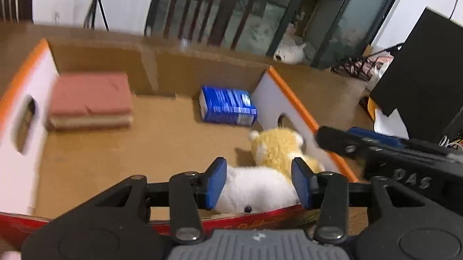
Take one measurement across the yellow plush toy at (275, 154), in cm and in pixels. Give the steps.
Real size ≈ 5.7 cm
Opposite edges: (255, 163), (302, 144)
Apparent size = √((302 - 255)² + (163 - 144)²) = 51 px
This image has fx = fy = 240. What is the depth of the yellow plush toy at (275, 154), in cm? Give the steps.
Depth = focal length × real size / apparent size = 240 × 5.7 / 51 = 26.8 cm
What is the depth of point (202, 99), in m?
0.33
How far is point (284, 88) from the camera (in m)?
0.33
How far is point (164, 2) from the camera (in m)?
1.68
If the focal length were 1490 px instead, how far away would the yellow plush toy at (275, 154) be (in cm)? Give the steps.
Depth = focal length × real size / apparent size = 1490 × 5.7 / 51 = 166.5 cm
